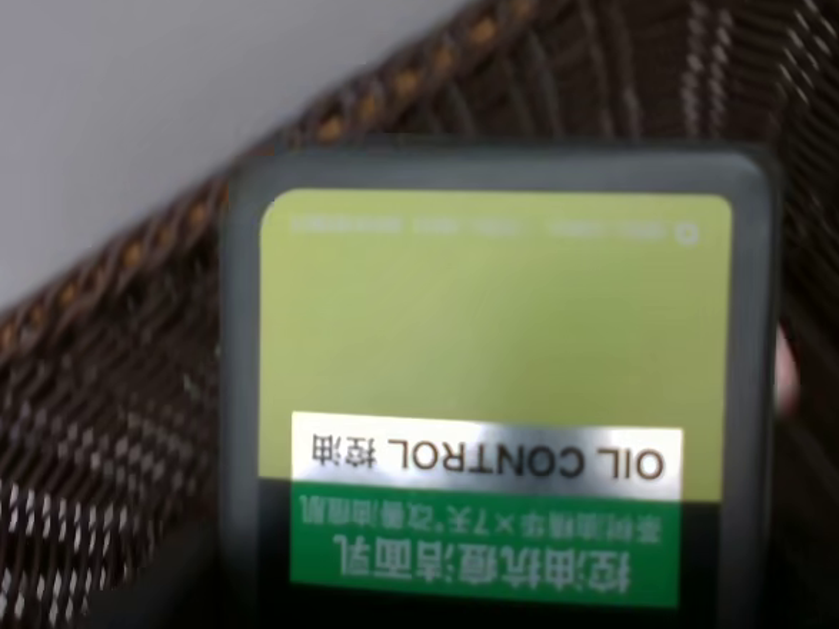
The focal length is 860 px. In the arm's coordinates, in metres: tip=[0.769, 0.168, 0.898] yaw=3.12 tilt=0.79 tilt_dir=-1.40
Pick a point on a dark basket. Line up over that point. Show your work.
Dark basket: at (93, 373)
Going straight down, the gripper lands at: (488, 531)
Gap right in the image ≈ -0.141 m
Gap up in the image ≈ 0.067 m
Image right, in the arm's axes = (cos(yaw), sin(yaw)) = (cos(3.12), sin(3.12)) = (-1.000, 0.022)
Image up, in the arm's axes = (-sin(yaw), cos(yaw)) = (-0.022, -1.000)
Move = gap right × image right + gap up × image up = -0.141 × (-1.000, 0.022) + 0.067 × (-0.022, -1.000) = (0.140, -0.070) m
New position = tip + move = (0.769, 0.168) + (0.140, -0.070) = (0.909, 0.098) m
Length of the move = √(0.140² + (-0.070)²) = 0.157 m
Lined up already (within 0.02 m)? 0.157 ≥ 0.02, so no
